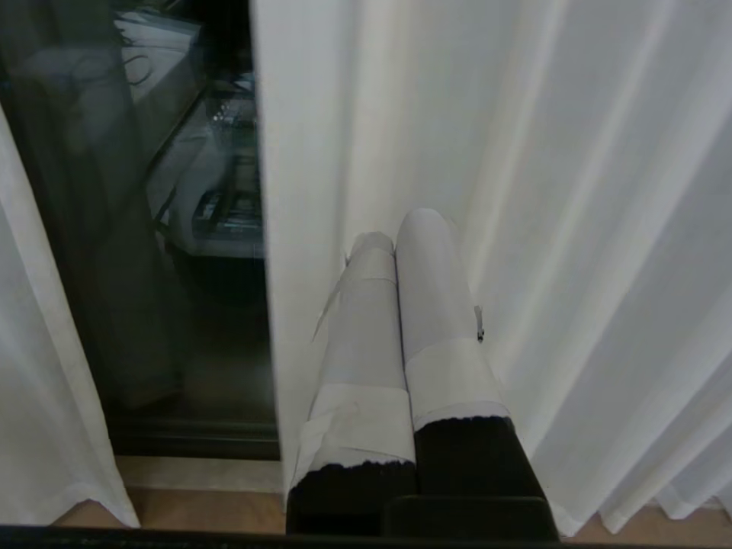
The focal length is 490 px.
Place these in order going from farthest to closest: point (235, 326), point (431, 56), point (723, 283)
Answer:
point (235, 326), point (723, 283), point (431, 56)

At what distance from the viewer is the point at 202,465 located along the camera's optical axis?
112.7 cm

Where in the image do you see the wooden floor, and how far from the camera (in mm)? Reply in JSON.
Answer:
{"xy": [207, 507], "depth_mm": 1062}

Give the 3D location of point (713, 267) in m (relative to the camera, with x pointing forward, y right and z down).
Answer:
(0.643, 0.452, -0.009)

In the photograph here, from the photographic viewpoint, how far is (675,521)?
3.713 feet

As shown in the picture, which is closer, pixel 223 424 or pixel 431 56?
pixel 431 56

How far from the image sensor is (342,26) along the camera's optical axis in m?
0.425

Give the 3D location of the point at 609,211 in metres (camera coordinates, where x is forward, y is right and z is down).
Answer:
(0.584, 0.288, -0.074)

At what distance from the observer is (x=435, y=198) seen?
1.831 ft

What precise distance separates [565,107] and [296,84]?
10.87 inches

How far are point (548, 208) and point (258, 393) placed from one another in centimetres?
75.6

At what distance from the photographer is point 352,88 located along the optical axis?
457 millimetres

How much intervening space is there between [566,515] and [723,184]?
784 mm

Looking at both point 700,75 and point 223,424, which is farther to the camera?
point 223,424

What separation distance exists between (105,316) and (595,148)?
2.883 ft

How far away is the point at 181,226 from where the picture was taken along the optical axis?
0.800 metres

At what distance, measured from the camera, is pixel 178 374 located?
104.7 centimetres

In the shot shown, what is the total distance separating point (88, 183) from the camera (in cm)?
74.6
